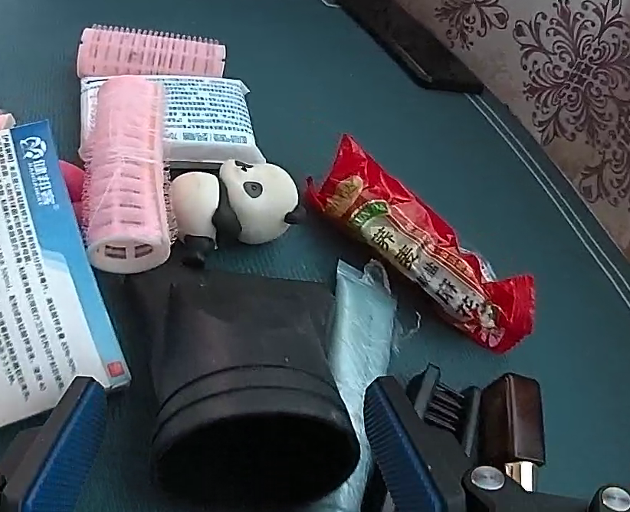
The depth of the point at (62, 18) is 23.6 centimetres.
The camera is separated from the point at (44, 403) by 10.6 centimetres.
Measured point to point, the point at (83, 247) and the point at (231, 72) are 16.7 centimetres apart.
